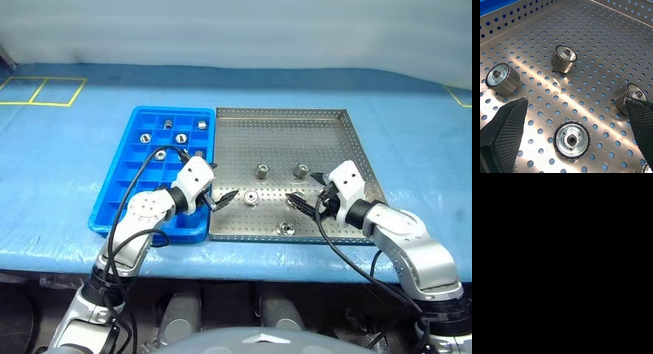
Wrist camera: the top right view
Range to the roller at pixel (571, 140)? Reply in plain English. The roller at pixel (571, 140) sits 145mm from the camera.
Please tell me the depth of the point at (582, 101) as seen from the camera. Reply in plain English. Seen from the camera, the point at (582, 101) lies at a depth of 205mm.
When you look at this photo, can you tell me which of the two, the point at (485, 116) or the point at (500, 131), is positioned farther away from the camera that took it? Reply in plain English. Comparing the point at (485, 116) with the point at (500, 131), the object at greater depth is the point at (485, 116).
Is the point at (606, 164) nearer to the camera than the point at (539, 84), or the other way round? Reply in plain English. Out of the point at (539, 84) and the point at (606, 164), closest to the camera is the point at (606, 164).
